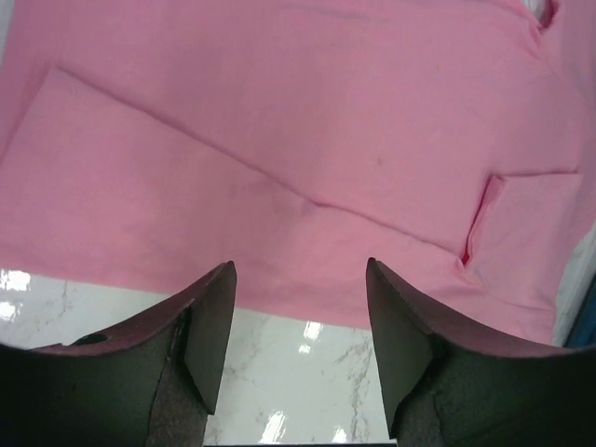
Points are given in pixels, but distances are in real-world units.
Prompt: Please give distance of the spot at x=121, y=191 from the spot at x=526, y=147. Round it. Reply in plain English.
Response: Measured point to point, the spot at x=121, y=191 and the spot at x=526, y=147 are 42 centimetres apart.

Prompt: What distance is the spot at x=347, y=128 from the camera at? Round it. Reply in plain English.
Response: The scene depth at the spot at x=347, y=128 is 30 centimetres.

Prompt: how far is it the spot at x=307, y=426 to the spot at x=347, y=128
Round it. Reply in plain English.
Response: The distance from the spot at x=307, y=426 to the spot at x=347, y=128 is 29 centimetres.

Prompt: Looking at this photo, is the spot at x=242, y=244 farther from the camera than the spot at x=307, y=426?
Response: No.

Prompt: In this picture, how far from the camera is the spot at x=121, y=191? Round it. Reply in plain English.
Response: The depth of the spot at x=121, y=191 is 24 centimetres.

